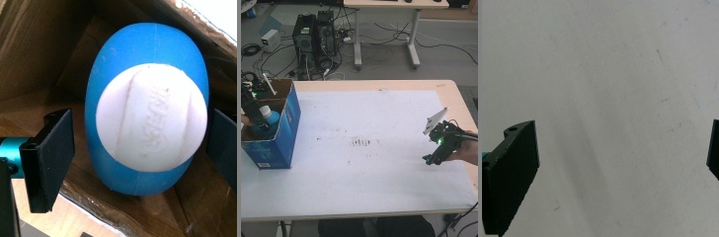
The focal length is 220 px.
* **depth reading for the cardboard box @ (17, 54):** 12.3 centimetres
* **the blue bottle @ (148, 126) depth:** 8.7 centimetres
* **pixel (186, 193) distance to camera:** 16.7 centimetres
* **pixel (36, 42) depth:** 14.0 centimetres
